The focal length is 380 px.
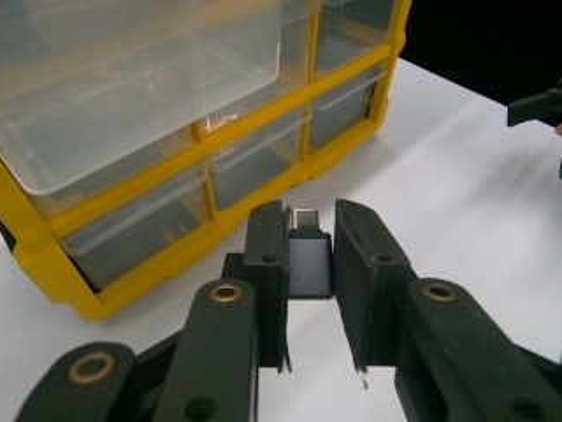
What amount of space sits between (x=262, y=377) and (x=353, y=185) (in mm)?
231

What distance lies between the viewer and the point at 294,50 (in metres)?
0.304

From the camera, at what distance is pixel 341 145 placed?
439 mm

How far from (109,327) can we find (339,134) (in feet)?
1.030

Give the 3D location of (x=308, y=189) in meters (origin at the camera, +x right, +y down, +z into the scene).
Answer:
(0.030, -0.024, 0.425)

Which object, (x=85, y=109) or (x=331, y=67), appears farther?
(x=331, y=67)

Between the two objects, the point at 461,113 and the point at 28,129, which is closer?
the point at 28,129

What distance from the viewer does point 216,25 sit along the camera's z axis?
0.140 metres

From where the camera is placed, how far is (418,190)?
43.0 cm

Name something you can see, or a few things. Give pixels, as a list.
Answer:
- drawer [115, 80]
- small grey adapter [309, 264]

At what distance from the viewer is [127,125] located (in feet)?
0.441

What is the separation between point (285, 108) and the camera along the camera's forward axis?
1.089 ft

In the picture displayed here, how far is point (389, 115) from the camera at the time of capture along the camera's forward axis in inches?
20.53

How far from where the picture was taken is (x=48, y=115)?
11.5cm

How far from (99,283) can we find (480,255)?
34.8 cm

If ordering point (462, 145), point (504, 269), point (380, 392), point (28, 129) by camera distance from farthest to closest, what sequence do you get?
point (462, 145)
point (504, 269)
point (380, 392)
point (28, 129)

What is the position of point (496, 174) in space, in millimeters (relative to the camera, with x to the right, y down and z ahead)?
(250, -42, 450)

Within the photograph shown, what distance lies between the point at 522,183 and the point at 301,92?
287 mm
